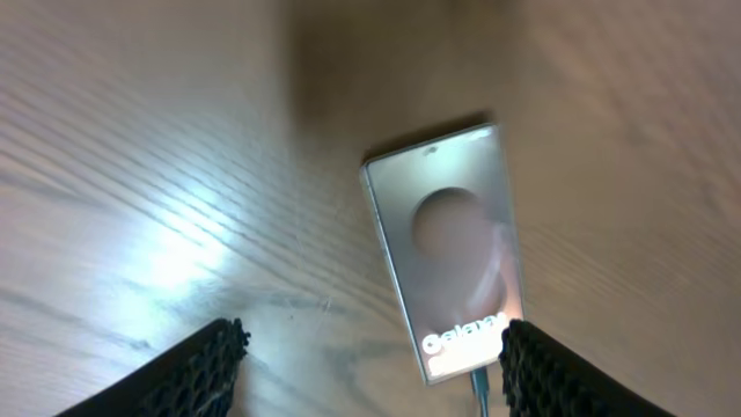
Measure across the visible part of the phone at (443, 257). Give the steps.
Real size ≈ 7.9 cm
Endpoints: (391, 274), (515, 235)
Size in the image = √((515 − 391)² + (274 − 235)²) = 130 px
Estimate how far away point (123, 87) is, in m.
0.17
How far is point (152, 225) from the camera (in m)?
0.19
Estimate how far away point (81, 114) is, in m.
0.17
